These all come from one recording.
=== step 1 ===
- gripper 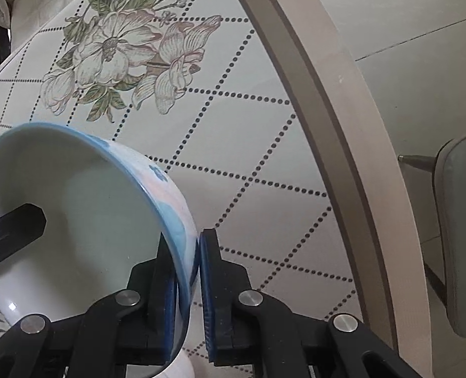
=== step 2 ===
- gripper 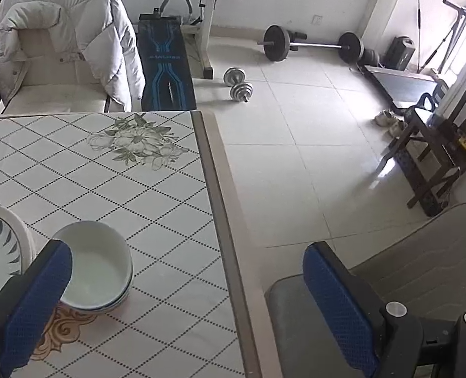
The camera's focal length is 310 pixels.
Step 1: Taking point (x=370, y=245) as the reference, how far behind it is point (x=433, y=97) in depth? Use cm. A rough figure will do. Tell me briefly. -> About 54 cm further away.
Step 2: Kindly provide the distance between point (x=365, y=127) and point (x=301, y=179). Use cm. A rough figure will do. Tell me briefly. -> 81 cm
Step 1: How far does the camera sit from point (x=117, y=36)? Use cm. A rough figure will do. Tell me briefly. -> About 22 cm.
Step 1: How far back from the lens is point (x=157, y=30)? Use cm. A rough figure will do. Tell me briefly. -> Looks like 21 cm.
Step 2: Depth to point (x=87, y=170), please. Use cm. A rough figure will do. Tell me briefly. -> Estimated at 50 cm.
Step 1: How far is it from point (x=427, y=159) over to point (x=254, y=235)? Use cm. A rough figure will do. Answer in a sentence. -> I get 52 cm.
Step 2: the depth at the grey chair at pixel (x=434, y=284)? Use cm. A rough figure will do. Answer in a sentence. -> The camera is 64 cm from the grey chair at pixel (x=434, y=284).
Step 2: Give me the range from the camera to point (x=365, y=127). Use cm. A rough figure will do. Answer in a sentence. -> It's roughly 198 cm from the lens.
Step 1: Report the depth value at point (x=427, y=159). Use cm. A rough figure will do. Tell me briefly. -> 55 cm, roughly.
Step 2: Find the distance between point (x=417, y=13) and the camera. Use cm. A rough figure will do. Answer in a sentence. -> It's 220 cm away.
